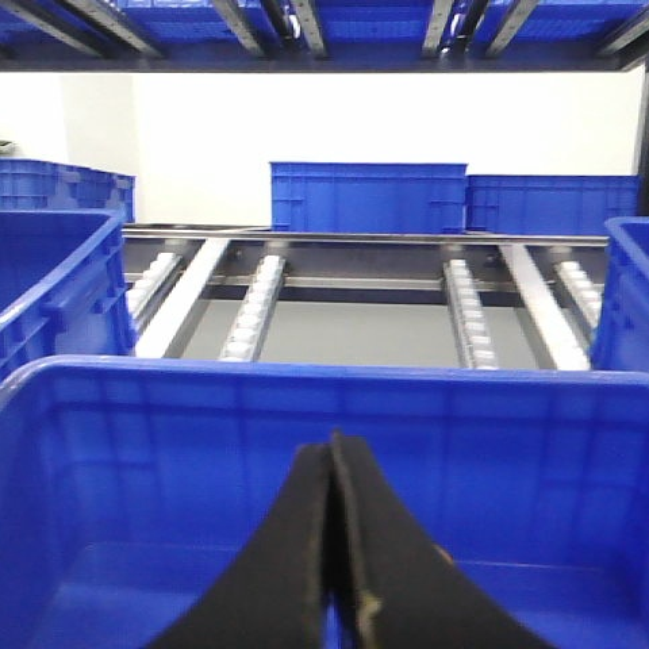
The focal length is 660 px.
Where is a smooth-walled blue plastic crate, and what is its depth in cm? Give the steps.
Pixel: (318, 196)
Opposite edges: (272, 197), (462, 199)
Size in the image = √((462 − 272)² + (199 − 197)²) = 190 px
True size ≈ 39.2 cm
Distance from the camera = focal length × true size / size in the image = 660 × 39.2 / 190 = 136.2 cm
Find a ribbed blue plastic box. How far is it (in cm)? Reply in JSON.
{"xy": [8, 183], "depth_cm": 140.1}
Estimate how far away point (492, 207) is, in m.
1.62
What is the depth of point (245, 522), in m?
0.48
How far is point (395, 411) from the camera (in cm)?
43.0
